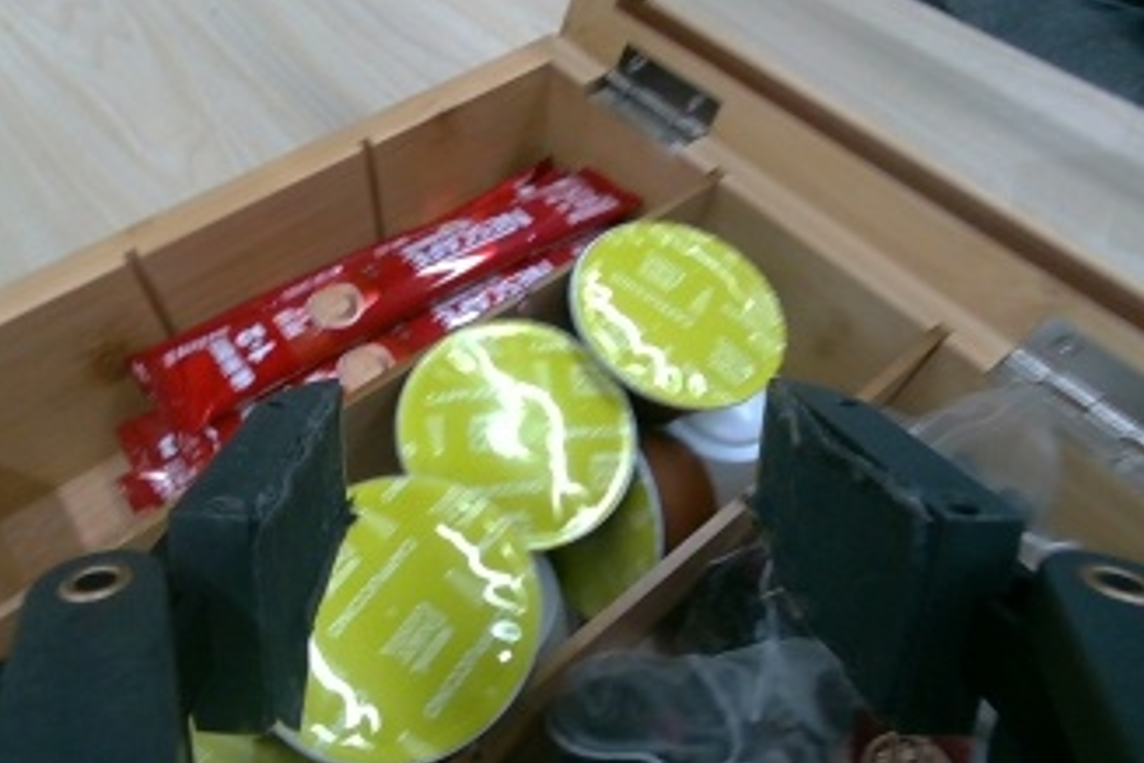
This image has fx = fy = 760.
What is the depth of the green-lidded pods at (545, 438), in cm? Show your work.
Real span ≈ 5.4 cm
Opposite edges: (418, 360), (627, 489)
Span in pixels = √((627 - 418)² + (489 - 360)²) = 246 px
Distance = focal length · real span / span in pixels = 760 · 5.4 / 246 = 16.7 cm
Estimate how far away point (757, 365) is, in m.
0.177
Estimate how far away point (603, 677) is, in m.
0.145
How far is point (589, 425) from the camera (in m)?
0.170
